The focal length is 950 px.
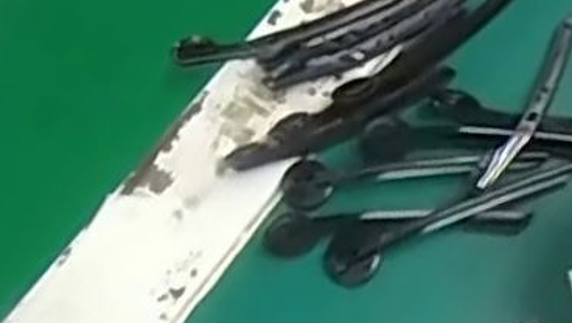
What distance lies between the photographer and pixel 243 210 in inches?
10.85

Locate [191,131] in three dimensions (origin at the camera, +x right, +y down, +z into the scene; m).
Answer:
(-0.029, -0.009, 0.289)

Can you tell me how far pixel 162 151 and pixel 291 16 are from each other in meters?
0.062

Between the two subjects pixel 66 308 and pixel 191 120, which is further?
pixel 191 120

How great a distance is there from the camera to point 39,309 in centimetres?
26.3

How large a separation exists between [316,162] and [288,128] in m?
0.013

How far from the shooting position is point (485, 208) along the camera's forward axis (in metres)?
0.270

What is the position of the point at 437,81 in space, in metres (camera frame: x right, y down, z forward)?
(0.045, -0.024, 0.289)

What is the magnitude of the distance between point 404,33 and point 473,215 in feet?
0.210

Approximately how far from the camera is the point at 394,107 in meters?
0.285

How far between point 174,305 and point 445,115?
0.096m

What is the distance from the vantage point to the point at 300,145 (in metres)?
0.281

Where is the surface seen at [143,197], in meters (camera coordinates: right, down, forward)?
(-0.042, 0.011, 0.278)

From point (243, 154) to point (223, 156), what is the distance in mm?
10

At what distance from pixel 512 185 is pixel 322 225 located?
2.16 inches

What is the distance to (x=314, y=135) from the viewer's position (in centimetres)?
28.2

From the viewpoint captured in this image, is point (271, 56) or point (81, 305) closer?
point (81, 305)

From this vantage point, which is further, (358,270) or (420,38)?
(420,38)

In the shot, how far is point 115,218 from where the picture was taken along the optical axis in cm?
27.5

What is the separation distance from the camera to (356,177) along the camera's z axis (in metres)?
0.276

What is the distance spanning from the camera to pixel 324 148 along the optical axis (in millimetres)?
281
